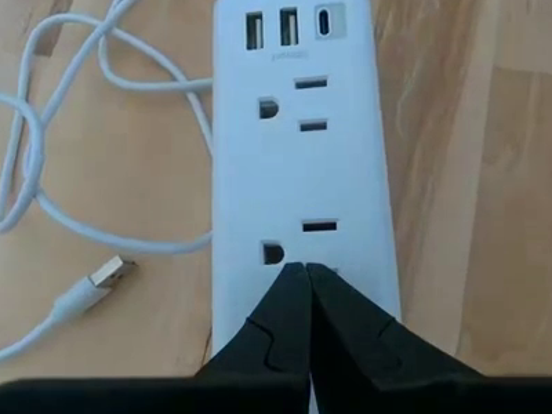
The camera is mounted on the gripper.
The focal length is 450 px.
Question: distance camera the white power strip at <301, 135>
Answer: 11.1 cm or so.

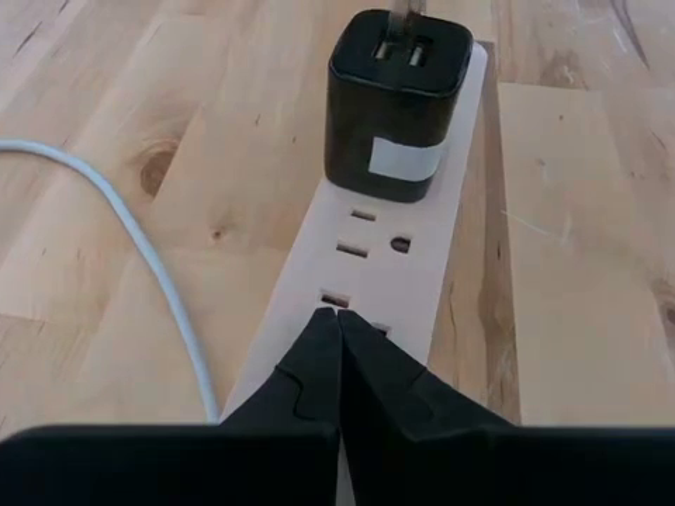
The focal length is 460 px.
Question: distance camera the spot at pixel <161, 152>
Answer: 17.2 cm or so.

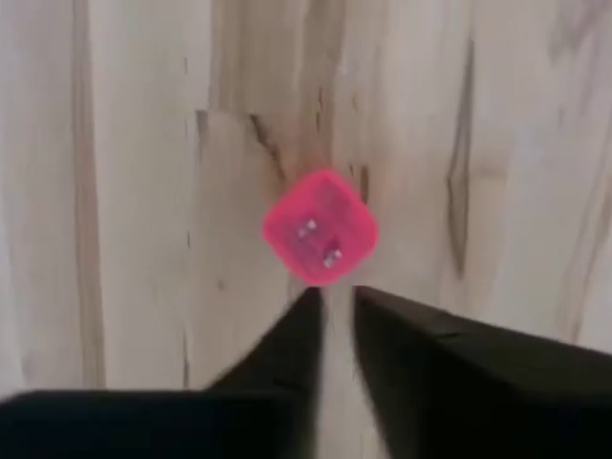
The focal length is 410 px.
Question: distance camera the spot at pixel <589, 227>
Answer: 16.7 cm or so.

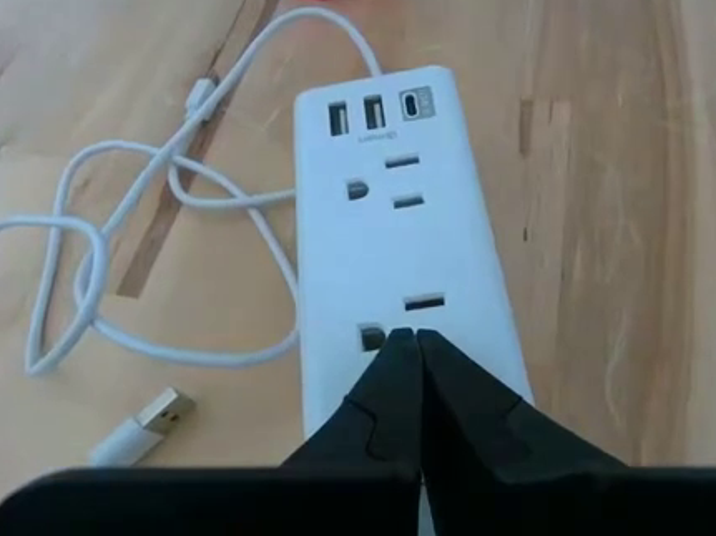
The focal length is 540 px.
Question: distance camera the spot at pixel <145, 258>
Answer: 18.1 cm or so.

